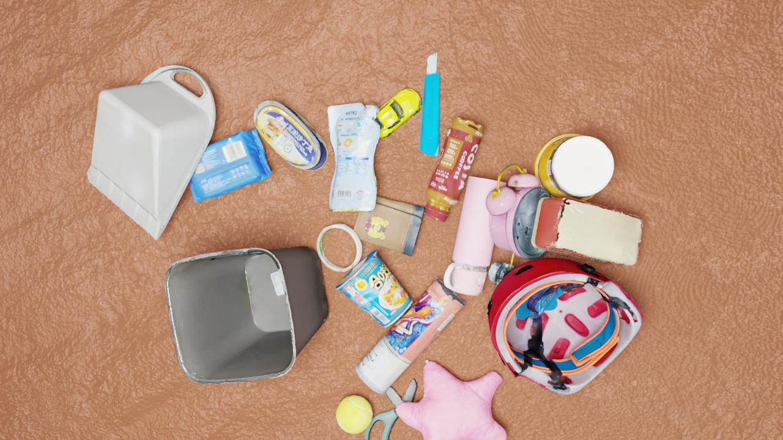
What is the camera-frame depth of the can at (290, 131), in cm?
99.5
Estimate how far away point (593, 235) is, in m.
0.848
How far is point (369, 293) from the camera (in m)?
0.924
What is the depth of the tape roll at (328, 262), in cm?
100.2
